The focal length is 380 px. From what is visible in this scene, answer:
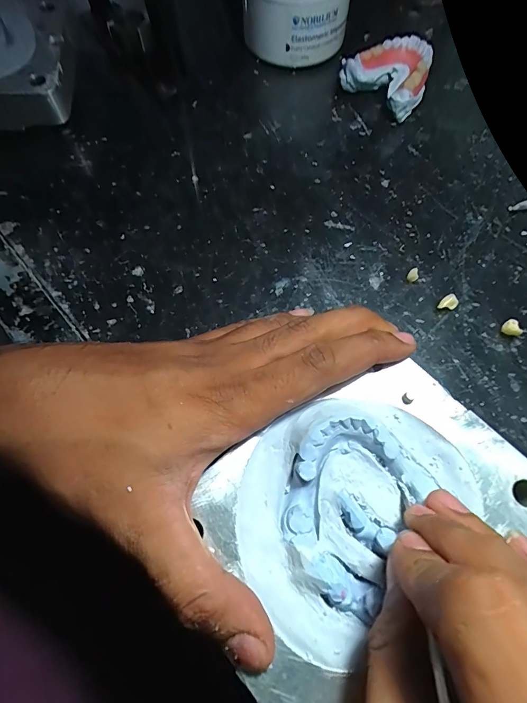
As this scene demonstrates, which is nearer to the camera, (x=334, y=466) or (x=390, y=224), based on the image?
(x=334, y=466)

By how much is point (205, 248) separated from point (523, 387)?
209 millimetres

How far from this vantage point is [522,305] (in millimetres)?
237

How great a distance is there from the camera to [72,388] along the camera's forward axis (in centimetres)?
14.4

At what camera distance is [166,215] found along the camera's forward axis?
0.872 feet

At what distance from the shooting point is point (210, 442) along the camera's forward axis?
5.84 inches

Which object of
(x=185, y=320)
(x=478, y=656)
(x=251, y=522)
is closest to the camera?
(x=478, y=656)

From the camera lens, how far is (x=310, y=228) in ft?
0.855

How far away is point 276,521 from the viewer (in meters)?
0.158

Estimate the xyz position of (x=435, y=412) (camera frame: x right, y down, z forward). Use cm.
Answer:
(7.8, 2.7, 17.2)

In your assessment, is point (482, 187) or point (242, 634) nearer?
point (242, 634)

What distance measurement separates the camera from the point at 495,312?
0.235 metres

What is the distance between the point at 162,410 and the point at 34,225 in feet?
0.675

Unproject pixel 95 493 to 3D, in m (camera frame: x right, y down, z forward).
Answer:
(-0.059, 0.050, 0.134)

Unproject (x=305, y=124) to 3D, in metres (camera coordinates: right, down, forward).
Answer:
(0.033, -0.177, 0.296)

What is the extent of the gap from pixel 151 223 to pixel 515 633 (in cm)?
27.0

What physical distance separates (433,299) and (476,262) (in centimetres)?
4.5

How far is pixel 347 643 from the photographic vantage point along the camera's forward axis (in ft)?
0.451

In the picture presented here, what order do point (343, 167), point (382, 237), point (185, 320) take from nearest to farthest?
point (185, 320), point (382, 237), point (343, 167)

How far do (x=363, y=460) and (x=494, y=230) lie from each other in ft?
0.645

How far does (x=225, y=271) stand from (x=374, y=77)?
0.666 ft

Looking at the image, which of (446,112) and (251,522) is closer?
(251,522)

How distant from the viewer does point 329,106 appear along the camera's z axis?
0.307 metres
